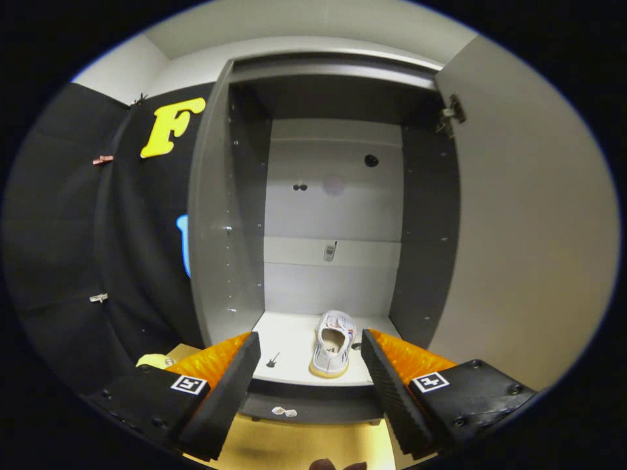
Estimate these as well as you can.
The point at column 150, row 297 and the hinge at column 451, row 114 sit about 1096 mm from each other.
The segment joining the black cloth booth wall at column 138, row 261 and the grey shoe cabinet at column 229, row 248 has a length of 635 mm.
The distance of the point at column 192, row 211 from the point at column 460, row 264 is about 372 mm.
